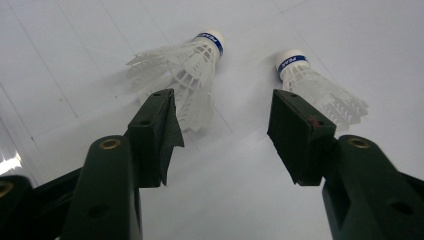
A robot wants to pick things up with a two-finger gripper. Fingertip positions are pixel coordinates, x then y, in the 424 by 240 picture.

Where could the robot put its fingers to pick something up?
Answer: [[161, 95], [225, 27]]

